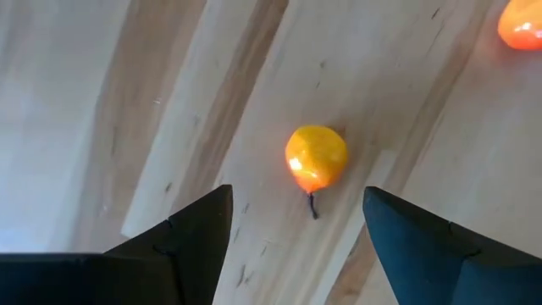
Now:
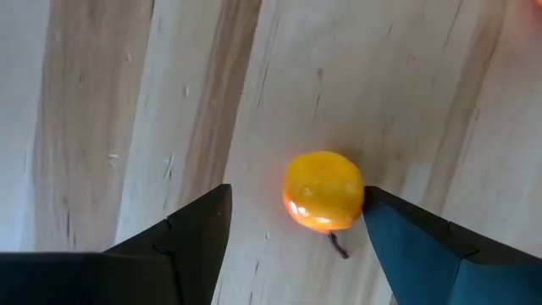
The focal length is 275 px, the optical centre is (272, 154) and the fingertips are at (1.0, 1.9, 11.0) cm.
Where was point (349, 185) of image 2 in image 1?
[335, 153]
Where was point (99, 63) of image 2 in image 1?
[160, 31]
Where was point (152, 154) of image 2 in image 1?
[186, 106]
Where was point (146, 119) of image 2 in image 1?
[186, 79]
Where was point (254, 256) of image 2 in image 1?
[246, 198]
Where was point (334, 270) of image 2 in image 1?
[305, 226]
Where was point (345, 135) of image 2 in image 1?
[335, 116]
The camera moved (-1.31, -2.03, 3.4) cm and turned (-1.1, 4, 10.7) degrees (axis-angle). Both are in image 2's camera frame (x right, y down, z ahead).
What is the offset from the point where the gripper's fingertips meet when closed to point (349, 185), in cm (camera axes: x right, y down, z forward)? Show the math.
Same point in image 1: (335, 153)
Lens distortion: small
With the camera's turn undone = (335, 153) rotated by (1.1, -4, -10.7) degrees = (313, 138)
Disparity in y = 138 − 185 = -47 px
Pixels from centre = 138 − 154 = -16 px
Depth = (focal length × move down − pixels from centre × move ahead) / disparity = (275 × (-2.03) − (-16) × 3.4) / (-47) = (-558.25 − (-54.4)) / (-47) = -503.85 / (-47) = 10.7 cm
Right of the camera = (x − centre x) × depth / focal length = (349 − 272) × 10.7 / 275 = 3.0 cm
Down from the camera = (y − centre y) × depth / focal length = (185 − 154) × 10.7 / 275 = 1.2 cm
Offset = (right, down, depth) − fingertips = (3.0, 1.2, 10.7) − (1.0, 1.9, 11.0) = (2.0, -0.7, -0.3) cm
Between the fingers? yes
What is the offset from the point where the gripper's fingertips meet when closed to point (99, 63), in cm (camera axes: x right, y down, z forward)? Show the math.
Same point in image 1: (160, 31)
Lens distortion: small
With the camera's turn undone = (160, 31) rotated by (1.1, -4, -10.7) degrees = (113, 46)
Disparity in y = 46 − 63 = -17 px
Pixels from centre = 46 − 154 = -108 px
Depth = (focal length × move down − pixels from centre × move ahead) / disparity = (275 × (-2.03) − (-108) × 3.4) / (-17) = (-558.25 − (-367.2)) / (-17) = -191.05 / (-17) = 11.2 cm
Right of the camera ≈ -7.2 cm
Down from the camera ≈ -3.8 cm
Offset = (right, down, depth) − fingertips = (-7.2, -3.8, 11.2) − (1.0, 1.9, 11.0) = (-8.2, -5.7, 0.2) cm
Between the fingers? no
